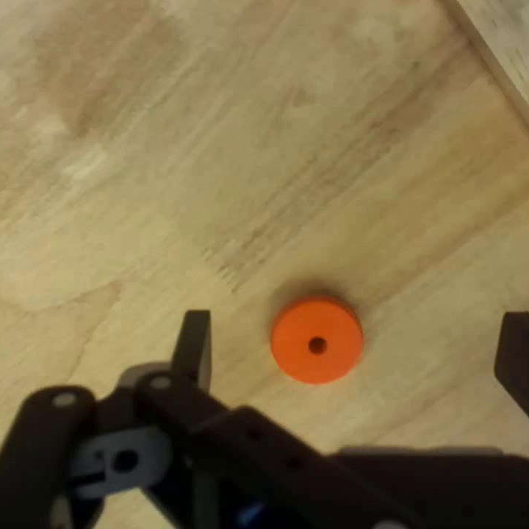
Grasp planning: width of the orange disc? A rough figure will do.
4 cm
